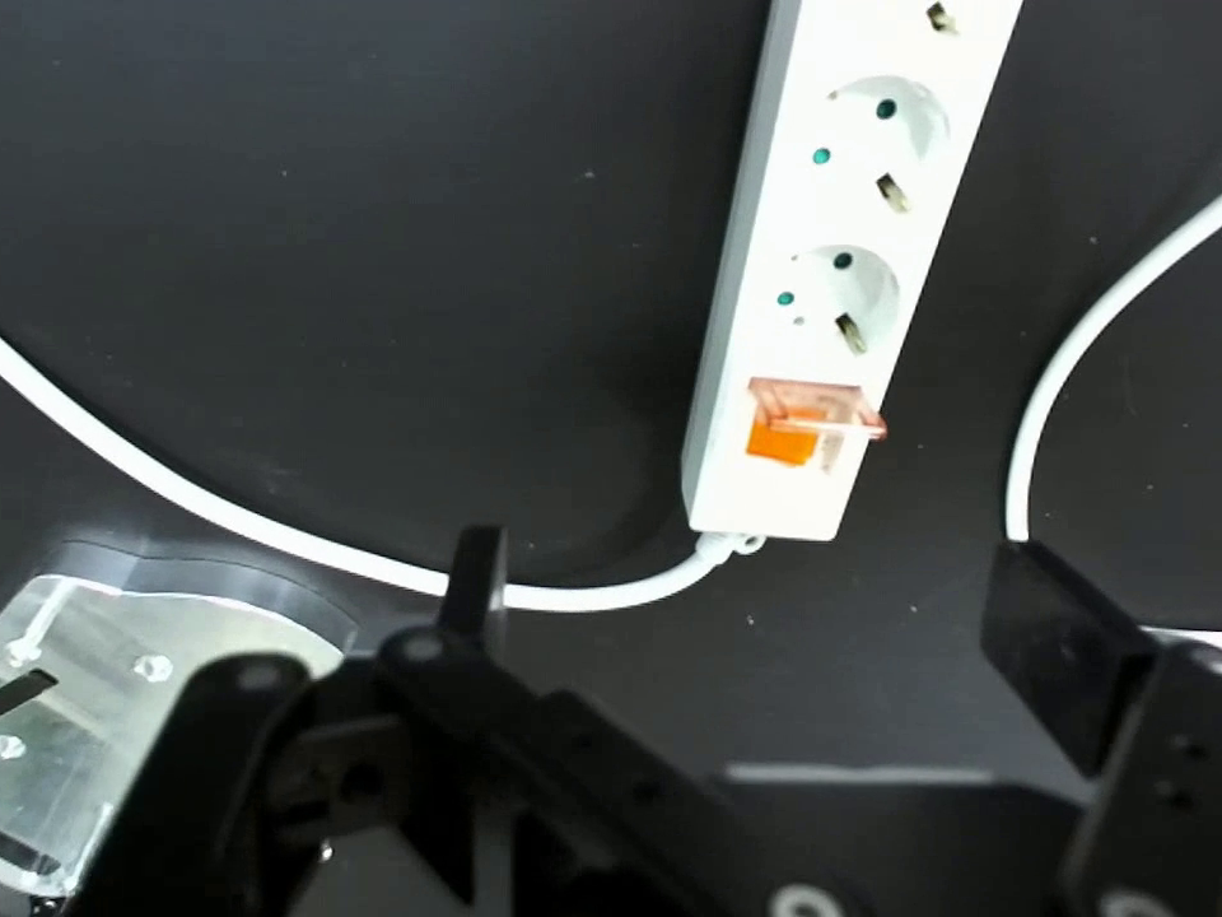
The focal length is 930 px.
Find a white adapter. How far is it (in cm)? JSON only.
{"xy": [880, 68], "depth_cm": 22.6}
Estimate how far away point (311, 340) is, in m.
0.311
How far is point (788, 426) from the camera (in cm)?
25.8
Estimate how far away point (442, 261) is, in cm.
29.2
